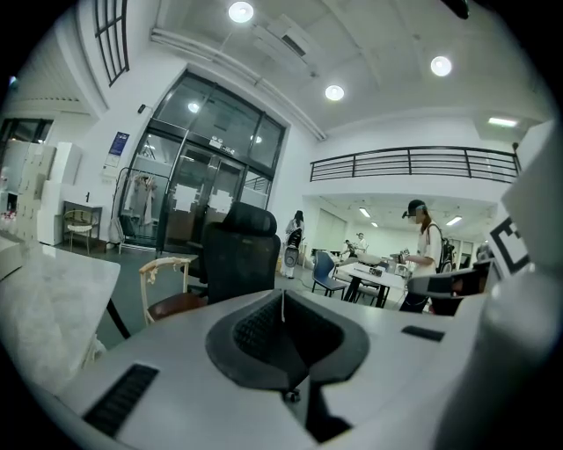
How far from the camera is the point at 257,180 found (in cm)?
364.8

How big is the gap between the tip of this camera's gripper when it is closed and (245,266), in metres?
0.68

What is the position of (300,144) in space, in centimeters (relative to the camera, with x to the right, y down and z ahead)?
(67.5, -274.5, 406.0)

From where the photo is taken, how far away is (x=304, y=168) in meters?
4.30

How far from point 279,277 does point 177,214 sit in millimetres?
2617

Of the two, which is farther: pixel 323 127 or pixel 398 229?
pixel 398 229

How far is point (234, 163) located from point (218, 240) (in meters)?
3.08

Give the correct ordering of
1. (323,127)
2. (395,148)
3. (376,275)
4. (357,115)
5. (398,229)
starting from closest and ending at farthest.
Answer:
(376,275) → (395,148) → (357,115) → (323,127) → (398,229)

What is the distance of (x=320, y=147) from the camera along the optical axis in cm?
435.1

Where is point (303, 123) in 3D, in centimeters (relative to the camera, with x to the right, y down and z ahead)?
(75.9, -344.0, 378.9)

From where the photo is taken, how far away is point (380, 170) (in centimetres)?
278.0

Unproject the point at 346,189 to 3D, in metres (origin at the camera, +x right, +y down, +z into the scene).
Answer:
(1.783, -0.983, 3.326)

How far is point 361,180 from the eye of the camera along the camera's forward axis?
3045mm

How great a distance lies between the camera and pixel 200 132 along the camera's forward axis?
2.45 metres

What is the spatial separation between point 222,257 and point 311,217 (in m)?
4.48

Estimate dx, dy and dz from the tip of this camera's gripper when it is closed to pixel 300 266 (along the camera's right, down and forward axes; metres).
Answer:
(0.607, 1.224, 3.858)

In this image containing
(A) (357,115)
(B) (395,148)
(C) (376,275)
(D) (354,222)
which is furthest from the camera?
(D) (354,222)

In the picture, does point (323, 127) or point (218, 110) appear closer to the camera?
point (218, 110)

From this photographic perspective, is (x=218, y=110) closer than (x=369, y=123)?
Yes

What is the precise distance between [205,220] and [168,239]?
3.075ft

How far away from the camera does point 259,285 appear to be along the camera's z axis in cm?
77.3

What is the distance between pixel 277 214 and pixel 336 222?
379.0 centimetres

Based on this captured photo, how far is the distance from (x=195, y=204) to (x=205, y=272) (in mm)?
2157

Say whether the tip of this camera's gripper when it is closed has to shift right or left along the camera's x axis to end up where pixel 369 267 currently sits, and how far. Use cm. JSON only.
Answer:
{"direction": "right", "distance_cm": 96.9}

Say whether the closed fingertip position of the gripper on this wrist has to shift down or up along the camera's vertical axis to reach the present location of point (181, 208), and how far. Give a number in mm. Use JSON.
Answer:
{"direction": "up", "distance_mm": 418}

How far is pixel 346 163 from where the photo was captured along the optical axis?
3.53 metres

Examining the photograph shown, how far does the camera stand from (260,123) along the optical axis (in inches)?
132.39
